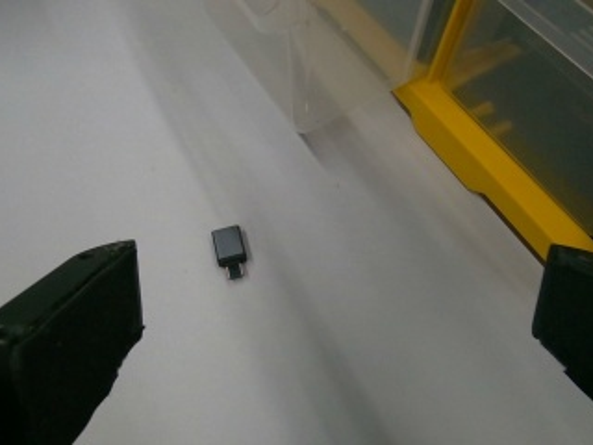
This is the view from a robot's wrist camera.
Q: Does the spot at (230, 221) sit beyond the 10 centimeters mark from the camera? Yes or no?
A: Yes
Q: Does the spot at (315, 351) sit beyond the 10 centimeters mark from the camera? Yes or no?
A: Yes
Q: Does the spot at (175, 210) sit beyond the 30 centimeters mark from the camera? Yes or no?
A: No
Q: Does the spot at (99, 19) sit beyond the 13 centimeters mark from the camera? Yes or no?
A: Yes
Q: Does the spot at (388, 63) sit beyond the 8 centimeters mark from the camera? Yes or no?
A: Yes
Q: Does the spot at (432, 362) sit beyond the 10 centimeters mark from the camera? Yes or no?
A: Yes
